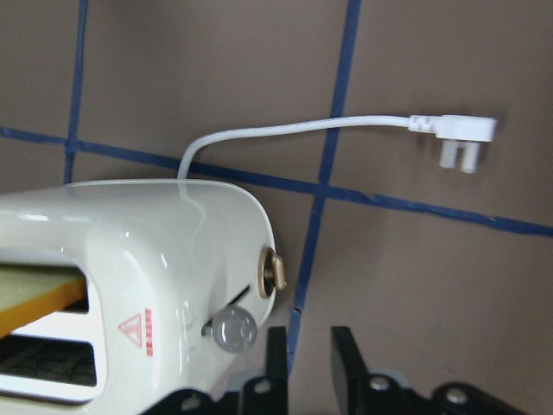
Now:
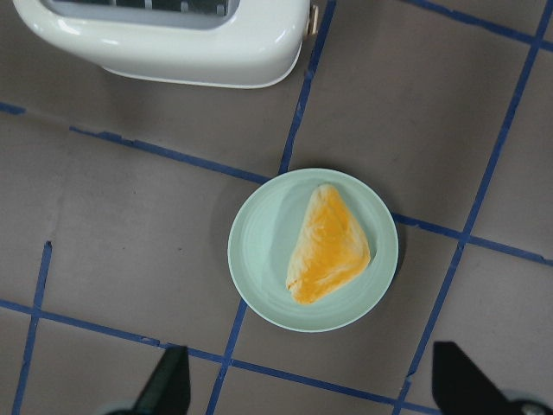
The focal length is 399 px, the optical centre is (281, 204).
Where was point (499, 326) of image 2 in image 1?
out of view
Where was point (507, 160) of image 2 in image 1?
out of view
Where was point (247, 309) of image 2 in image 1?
out of view
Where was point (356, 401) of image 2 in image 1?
out of view
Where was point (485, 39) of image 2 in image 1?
out of view
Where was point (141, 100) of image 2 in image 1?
hidden
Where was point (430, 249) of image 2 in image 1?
out of view
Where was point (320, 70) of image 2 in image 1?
[311, 307]
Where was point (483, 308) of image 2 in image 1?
out of view
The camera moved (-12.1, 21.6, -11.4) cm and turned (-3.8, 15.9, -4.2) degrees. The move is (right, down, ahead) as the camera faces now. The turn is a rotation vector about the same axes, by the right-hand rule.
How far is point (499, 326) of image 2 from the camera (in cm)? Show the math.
Match in image 1: out of view, so can't triangulate
Estimated depth ≈ 51.6 cm
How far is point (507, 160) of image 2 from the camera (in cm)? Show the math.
Match in image 1: out of view, so can't triangulate
Estimated depth ≈ 47.7 cm
